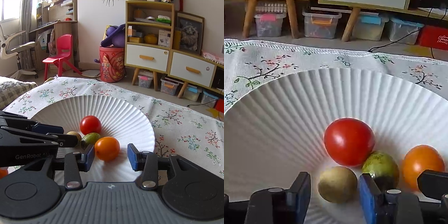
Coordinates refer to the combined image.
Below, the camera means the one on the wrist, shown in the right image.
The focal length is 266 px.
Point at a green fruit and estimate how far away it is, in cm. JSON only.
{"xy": [379, 164], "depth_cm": 17.4}
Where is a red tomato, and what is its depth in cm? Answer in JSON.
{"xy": [349, 142], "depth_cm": 18.3}
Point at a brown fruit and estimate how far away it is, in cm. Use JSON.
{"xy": [337, 184], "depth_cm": 16.4}
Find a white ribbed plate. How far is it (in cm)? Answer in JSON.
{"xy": [271, 124], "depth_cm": 19.4}
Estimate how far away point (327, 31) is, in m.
1.13
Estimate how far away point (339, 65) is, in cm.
32.1
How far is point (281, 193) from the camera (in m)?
0.11
